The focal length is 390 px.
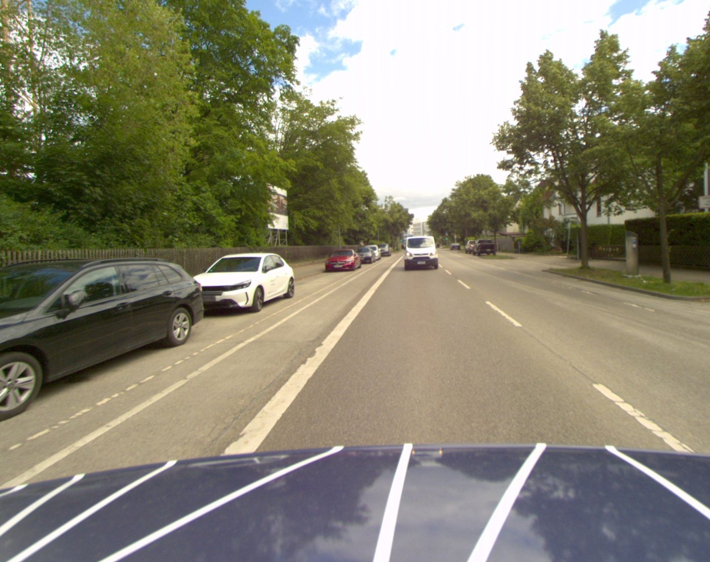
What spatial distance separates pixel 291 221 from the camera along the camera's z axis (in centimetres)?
3307

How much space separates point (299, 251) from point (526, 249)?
81.6ft

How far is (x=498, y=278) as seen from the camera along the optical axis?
16361 mm

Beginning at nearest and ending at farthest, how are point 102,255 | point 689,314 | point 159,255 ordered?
point 689,314, point 102,255, point 159,255

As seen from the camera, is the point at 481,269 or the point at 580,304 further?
the point at 481,269

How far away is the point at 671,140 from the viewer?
362 inches

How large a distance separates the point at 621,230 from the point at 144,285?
27948 millimetres

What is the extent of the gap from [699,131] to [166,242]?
1717 centimetres

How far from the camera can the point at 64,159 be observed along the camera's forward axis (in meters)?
11.9

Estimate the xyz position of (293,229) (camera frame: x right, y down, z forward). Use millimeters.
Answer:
(-4718, -4280, 32959)

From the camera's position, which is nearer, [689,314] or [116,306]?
[116,306]

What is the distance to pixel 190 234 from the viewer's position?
18001mm

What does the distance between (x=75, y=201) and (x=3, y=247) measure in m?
3.05

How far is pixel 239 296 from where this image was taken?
9608mm

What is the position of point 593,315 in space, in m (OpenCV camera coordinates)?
(5.23, 0.76, 8.02)

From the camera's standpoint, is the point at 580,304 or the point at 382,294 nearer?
the point at 580,304

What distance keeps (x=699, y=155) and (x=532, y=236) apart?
2976 cm

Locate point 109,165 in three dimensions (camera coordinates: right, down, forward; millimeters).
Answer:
(-6964, -3395, 12290)

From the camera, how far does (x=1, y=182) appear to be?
515 inches

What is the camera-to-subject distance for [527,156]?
16963 mm

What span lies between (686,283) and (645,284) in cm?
154

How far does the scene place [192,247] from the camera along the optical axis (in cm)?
1677

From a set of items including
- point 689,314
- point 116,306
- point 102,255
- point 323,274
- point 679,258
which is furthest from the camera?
point 323,274
